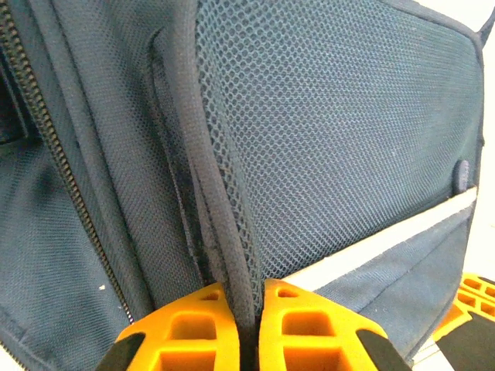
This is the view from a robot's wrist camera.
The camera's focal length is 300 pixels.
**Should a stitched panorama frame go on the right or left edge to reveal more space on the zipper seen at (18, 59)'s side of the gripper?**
Left.

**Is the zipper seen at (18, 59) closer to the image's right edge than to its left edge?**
No.

